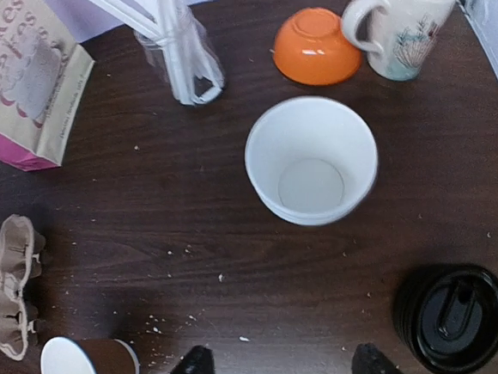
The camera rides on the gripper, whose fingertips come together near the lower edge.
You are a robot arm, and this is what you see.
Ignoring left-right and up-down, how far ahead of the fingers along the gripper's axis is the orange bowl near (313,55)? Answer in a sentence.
The approach depth from the fingertips to the orange bowl is about 0.288 meters.

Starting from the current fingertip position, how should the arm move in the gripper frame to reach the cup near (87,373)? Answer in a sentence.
Measured from the fingertips in the gripper frame, the cup near (87,373) lies 0.176 meters to the left, 0.132 meters down and 0.055 meters forward.

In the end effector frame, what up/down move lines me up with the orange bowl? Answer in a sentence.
According to the wrist camera, the orange bowl sits relative to the claw's center line at 0.124 meters up.

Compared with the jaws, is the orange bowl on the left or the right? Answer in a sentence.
Relative to the end effector, the orange bowl falls on the right.

